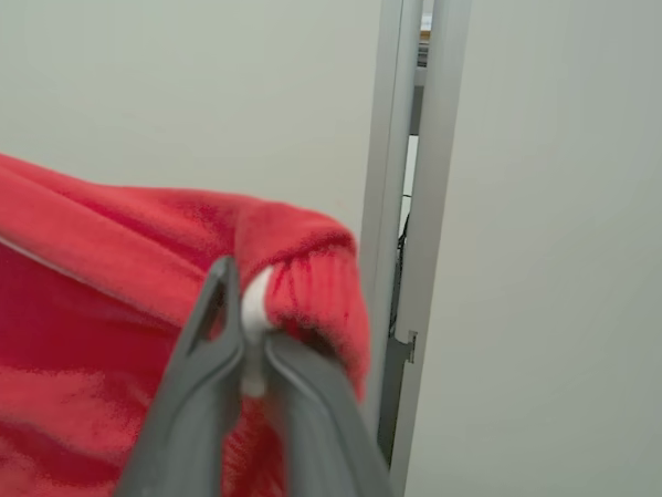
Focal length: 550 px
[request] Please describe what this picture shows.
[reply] A dark gripper holds a piece of red fabric with a gathered edge in front of pale panels that have grey frames and a narrow gap between them.
[request] So how far away from us is the point at (224, 39) in this picture (inches)?
[reply] 21.7in
[request] Report the depth value at the metal frame post located at (430, 128). Answer in inches.
[reply] 19.7in
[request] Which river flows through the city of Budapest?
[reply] The Danube flows through Budapest.
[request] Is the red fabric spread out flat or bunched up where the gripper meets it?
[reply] The red fabric is bunched up where the gripper meets it.
